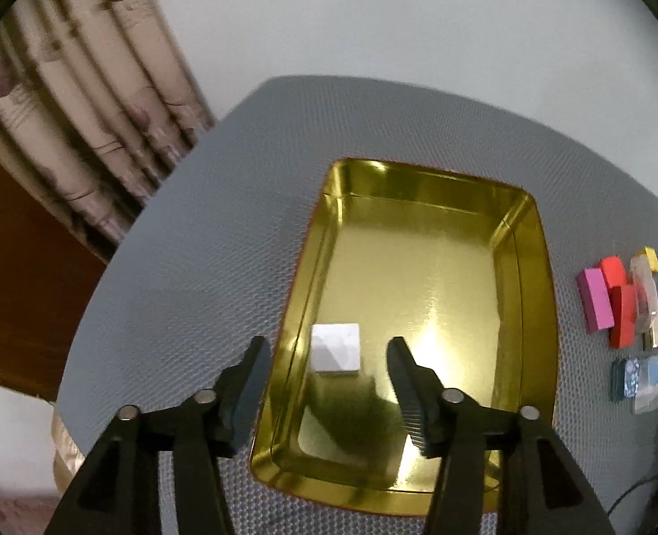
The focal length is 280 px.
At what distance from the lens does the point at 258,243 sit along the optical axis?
9.36 inches

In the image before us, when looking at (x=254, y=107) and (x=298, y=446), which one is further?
(x=254, y=107)

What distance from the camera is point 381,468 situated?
142mm

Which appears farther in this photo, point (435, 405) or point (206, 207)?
point (206, 207)

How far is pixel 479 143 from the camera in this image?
263 mm

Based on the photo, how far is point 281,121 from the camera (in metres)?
0.327

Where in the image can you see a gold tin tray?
[531,254]

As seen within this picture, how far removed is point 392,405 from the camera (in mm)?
162

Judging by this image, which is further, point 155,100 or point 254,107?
point 155,100

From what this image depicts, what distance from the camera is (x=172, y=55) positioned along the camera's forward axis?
387 mm

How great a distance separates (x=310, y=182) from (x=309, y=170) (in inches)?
0.75

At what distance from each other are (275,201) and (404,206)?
0.121 m

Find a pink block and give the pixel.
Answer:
[591,299]

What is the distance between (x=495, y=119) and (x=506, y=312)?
27.1cm

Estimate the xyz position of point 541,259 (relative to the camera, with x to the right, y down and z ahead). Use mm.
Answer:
(146, -6, 151)

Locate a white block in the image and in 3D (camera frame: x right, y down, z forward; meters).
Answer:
[336, 348], at (0.004, 0.045, 0.151)

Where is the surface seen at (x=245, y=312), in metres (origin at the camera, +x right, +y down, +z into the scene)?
(-0.066, 0.035, 0.209)

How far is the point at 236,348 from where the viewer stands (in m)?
0.196

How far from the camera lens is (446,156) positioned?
0.846ft

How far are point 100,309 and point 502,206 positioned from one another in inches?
16.36
